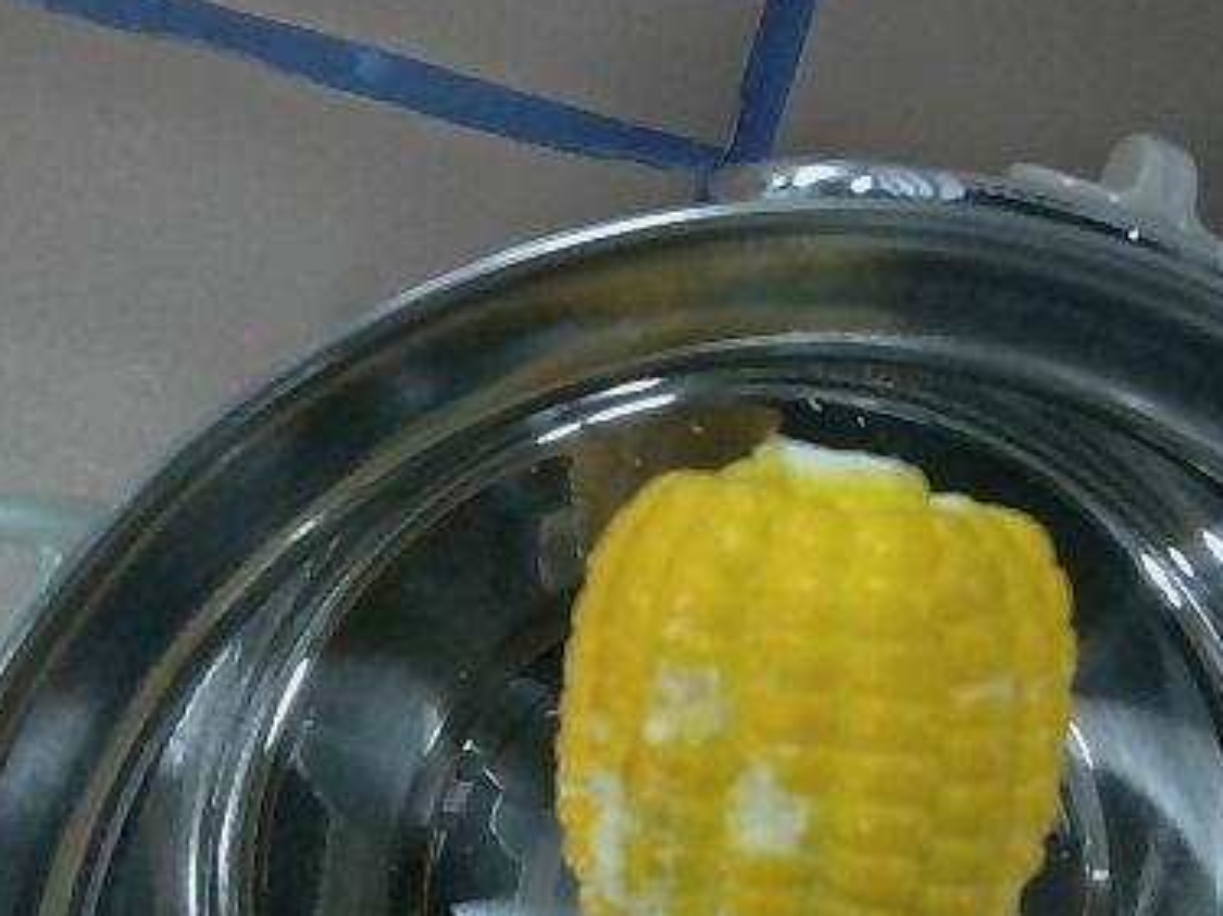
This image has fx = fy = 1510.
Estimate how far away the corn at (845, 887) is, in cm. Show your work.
True size ≈ 4.5 cm
Opposite edges: (567, 850), (1017, 910)
Size in pixels = √((1017 − 567)² + (910 − 850)²) = 454 px
Distance from the camera = focal length × true size / size in pixels = 1510 × 4.5 / 454 = 15.0 cm
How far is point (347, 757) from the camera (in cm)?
27.0
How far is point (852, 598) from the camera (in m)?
0.142
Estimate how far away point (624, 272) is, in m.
0.181
